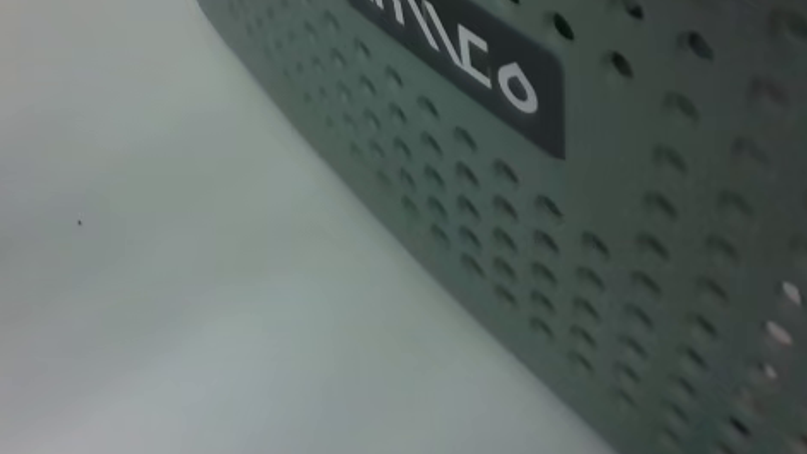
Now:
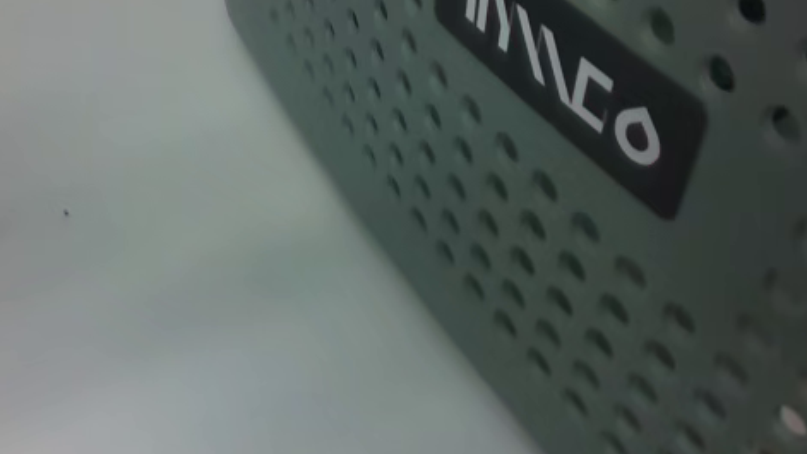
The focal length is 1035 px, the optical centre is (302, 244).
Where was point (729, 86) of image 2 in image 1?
[570, 36]
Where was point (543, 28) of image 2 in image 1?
[424, 1]
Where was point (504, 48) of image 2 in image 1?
[401, 21]
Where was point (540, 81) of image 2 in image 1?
[435, 47]
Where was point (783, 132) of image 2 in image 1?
[623, 73]
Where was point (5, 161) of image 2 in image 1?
[17, 184]
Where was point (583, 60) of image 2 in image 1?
[460, 26]
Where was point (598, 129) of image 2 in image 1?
[488, 85]
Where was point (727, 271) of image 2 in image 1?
[617, 198]
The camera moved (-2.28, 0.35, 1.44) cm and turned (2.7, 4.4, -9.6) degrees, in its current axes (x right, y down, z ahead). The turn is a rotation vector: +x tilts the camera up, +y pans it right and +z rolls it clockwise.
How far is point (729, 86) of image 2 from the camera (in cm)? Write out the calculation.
Match in image 1: (570, 36)
Lens distortion: small
Without the rotation = (570, 36) rotated by (-2.7, -4.4, 9.6) degrees = (511, 129)
Parallax in x = 511 - 729 = -218 px
Pixels from centre = 511 - 302 = 209 px
Depth = (focal length * move right - pixels from centre * move ahead) / parallax = (1035 * (-2.28) - 209 * 1.44) / (-218) = (-2359.8 - 300.96) / (-218) = -2660.76 / (-218) = 12.2 cm
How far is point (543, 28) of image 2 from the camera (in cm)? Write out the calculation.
Match in image 1: (424, 1)
Lens distortion: small
Without the rotation = (424, 1) rotated by (-2.7, -4.4, 9.6) degrees = (378, 70)
Parallax in x = 378 - 543 = -165 px
Pixels from centre = 378 - 302 = 76 px
Depth = (focal length * move right - pixels from centre * move ahead) / parallax = (1035 * (-2.28) - 76 * 1.44) / (-165) = (-2359.8 - 109.44) / (-165) = -2469.24 / (-165) = 15.0 cm
